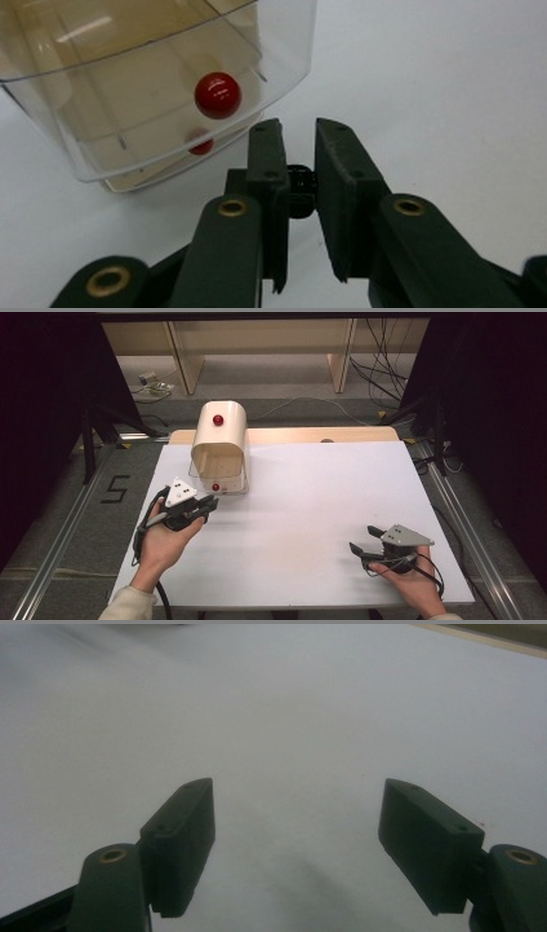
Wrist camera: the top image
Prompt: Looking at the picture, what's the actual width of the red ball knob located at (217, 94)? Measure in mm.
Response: 17 mm

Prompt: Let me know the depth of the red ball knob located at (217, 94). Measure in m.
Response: 0.130 m

